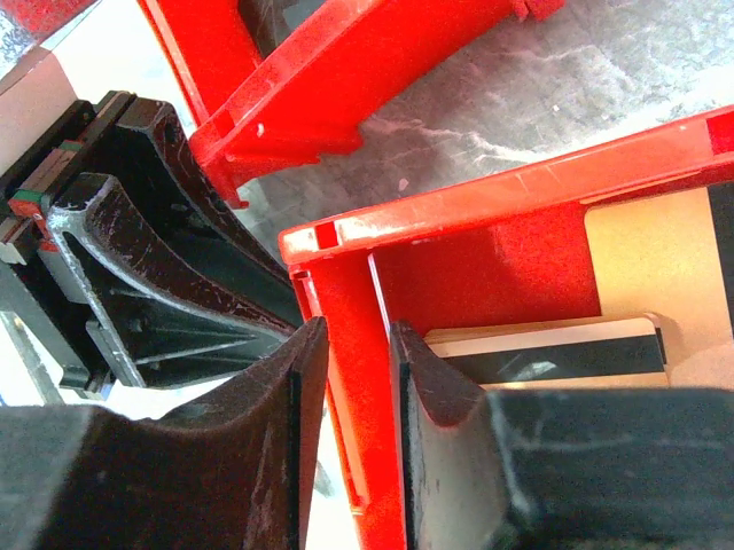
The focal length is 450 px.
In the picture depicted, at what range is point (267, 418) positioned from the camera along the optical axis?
0.236 feet

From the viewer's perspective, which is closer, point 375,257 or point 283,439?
point 283,439

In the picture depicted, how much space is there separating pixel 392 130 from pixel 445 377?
0.130 m

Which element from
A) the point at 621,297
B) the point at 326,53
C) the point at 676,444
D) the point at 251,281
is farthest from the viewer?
the point at 251,281

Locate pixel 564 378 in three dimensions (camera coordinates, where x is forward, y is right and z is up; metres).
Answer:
(0.154, 0.065, -0.037)

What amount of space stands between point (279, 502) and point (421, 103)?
0.156 metres

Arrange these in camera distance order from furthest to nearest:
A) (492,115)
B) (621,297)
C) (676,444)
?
(492,115)
(621,297)
(676,444)

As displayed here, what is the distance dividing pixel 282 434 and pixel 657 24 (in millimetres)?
164

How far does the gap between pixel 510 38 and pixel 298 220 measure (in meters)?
0.122

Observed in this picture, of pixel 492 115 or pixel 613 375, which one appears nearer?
pixel 613 375

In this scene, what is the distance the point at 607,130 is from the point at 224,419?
0.496 feet

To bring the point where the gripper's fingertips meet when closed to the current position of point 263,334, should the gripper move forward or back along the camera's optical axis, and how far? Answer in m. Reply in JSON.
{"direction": "forward", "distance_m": 0.029}

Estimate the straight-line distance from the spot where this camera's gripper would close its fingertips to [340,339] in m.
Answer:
0.026

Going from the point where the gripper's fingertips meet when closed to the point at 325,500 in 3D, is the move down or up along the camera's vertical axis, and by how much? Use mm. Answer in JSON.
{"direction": "down", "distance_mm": 109}

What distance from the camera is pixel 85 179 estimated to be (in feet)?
0.419

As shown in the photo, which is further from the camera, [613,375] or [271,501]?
[613,375]

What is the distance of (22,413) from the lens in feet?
0.111

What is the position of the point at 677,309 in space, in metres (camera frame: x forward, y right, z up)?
(0.139, 0.094, -0.012)

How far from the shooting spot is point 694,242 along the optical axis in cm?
13.5

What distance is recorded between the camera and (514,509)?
3.4cm

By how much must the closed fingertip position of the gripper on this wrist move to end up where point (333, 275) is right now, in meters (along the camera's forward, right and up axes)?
(0.022, -0.013, 0.015)

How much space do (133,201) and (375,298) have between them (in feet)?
0.322

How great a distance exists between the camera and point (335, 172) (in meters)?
0.209

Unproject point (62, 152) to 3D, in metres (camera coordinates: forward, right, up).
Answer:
(0.134, -0.094, 0.036)

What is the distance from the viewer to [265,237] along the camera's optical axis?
0.236 m

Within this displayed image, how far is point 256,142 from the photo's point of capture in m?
0.147

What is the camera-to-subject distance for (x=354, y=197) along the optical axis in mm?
206
